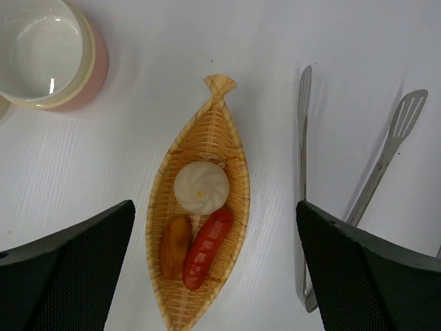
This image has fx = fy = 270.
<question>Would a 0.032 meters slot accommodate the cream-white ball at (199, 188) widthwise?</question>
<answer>No</answer>
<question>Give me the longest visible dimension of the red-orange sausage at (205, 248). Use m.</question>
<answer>0.093</answer>
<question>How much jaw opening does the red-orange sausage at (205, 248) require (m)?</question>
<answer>0.029</answer>
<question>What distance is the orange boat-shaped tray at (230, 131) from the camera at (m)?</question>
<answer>0.281</answer>
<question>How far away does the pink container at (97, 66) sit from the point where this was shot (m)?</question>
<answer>0.278</answer>
